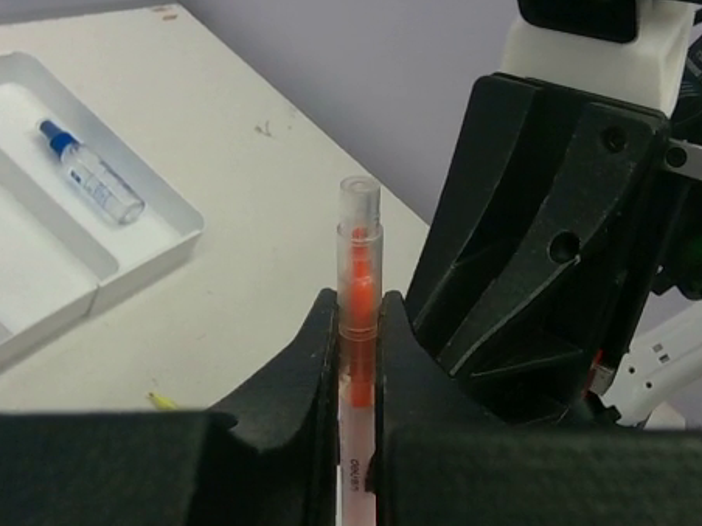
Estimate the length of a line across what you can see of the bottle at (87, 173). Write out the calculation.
Actual size: about 13.2 cm
Edge pixels: (39, 125), (134, 220)
Size in pixels = sqrt((134 - 39)^2 + (220 - 125)^2) = 134 px
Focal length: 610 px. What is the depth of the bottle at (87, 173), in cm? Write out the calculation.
Distance = focal length * actual size / size in pixels = 610 * 13.2 / 134 = 60.1 cm
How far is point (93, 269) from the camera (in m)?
0.52
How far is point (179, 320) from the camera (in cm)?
54.5
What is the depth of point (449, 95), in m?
0.83
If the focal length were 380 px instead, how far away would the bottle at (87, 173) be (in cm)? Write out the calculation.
Distance = focal length * actual size / size in pixels = 380 * 13.2 / 134 = 37.4 cm
